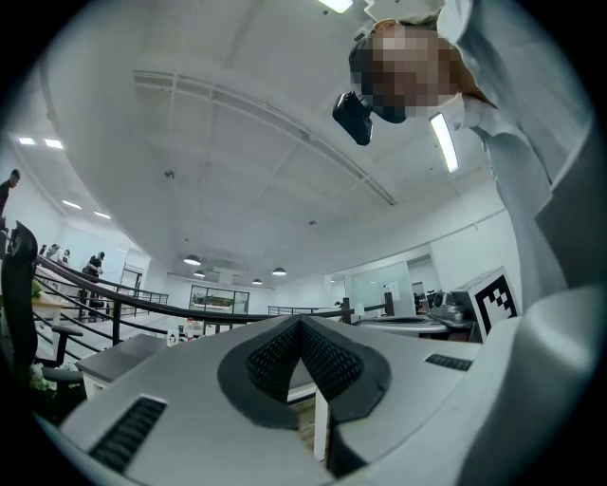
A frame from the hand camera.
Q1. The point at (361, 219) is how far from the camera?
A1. Around 4.142 metres

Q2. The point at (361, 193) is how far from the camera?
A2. Around 3.322 metres

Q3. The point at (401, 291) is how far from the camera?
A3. Around 4.404 metres

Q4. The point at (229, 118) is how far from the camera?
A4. Around 1.702 metres

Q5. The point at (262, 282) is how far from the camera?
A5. Around 7.137 metres

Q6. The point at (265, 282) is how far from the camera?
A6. Around 7.186 metres

